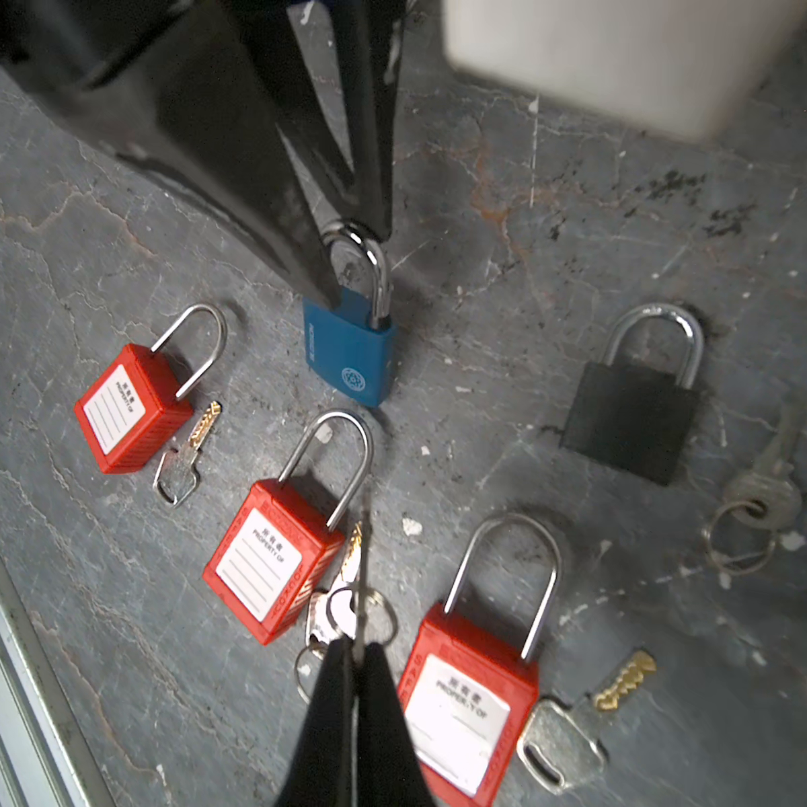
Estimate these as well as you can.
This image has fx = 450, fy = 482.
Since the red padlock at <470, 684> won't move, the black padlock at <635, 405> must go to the left in the image to meet it.
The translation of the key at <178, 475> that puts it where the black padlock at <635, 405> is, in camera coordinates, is 16.9 cm to the right, 3.1 cm up and 7.5 cm back.
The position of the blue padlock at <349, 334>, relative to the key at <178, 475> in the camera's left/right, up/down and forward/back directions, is 8.1 cm to the right, 5.5 cm up and 5.0 cm back.
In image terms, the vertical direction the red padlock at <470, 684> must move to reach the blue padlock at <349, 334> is up.
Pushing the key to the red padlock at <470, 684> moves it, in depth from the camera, closer
